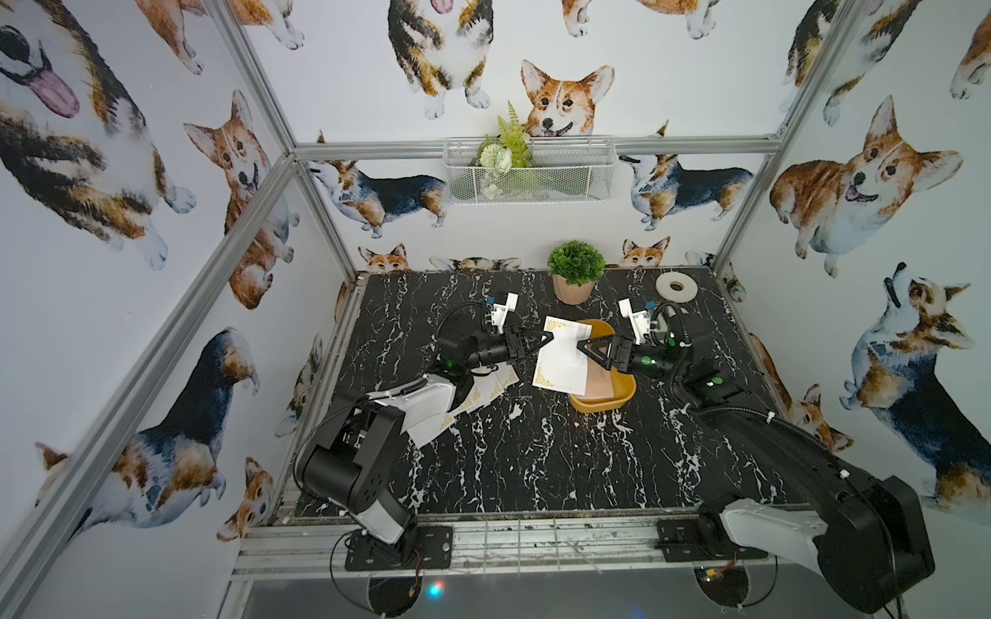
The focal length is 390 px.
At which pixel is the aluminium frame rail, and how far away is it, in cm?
(302, 144), 93.8 cm
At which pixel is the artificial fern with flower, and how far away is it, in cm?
(497, 156), 83.7 cm
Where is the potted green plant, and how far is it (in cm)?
(574, 266), 101.3 cm
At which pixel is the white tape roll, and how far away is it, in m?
(663, 283), 1.210 m
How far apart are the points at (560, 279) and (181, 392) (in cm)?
82.2
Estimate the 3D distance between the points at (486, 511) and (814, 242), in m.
0.942
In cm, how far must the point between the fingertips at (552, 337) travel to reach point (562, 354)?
3.9
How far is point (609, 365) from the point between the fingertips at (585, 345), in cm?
9.7
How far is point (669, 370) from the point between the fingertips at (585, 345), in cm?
16.7
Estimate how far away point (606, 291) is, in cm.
118.8
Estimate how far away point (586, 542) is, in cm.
76.7
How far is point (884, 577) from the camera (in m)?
0.410
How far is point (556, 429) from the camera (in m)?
0.911
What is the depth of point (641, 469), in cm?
85.0
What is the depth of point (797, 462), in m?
0.474
